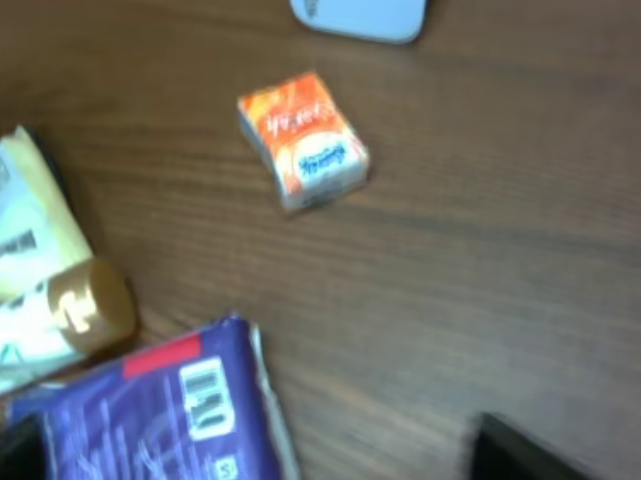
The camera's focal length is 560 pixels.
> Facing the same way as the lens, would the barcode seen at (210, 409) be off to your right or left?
left
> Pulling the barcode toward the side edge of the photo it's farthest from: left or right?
right
